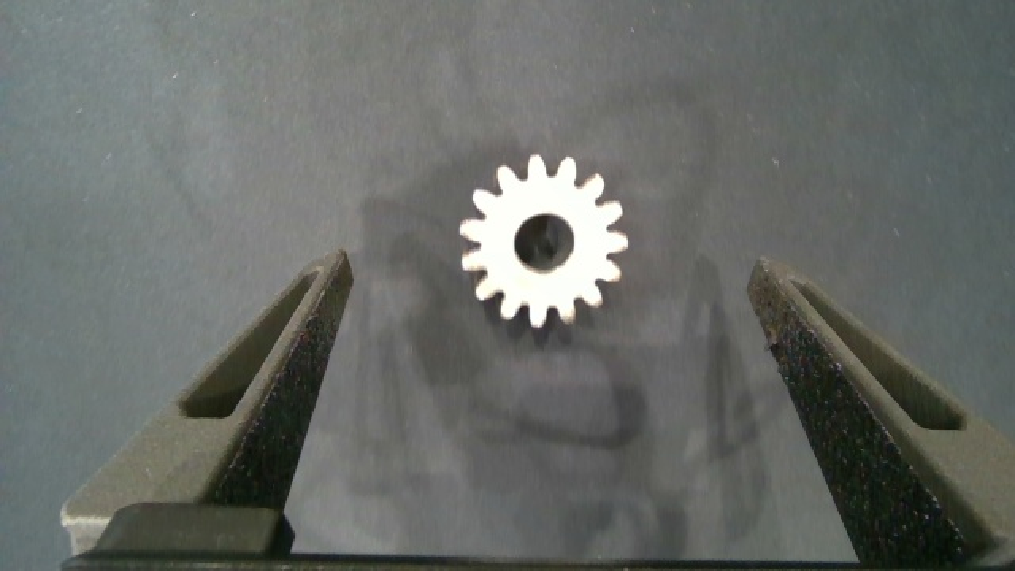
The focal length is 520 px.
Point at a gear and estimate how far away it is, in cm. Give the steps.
Position in the image: (541, 197)
Opposite edges: (540, 157), (547, 309)
Apparent size = √((547 - 540)² + (309 - 157)²) = 152 px
True size ≈ 3.8 cm
Distance from the camera = focal length × true size / apparent size = 520 × 3.8 / 152 = 13.0 cm
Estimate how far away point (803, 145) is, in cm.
15.3
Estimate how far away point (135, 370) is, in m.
0.149
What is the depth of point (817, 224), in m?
0.158
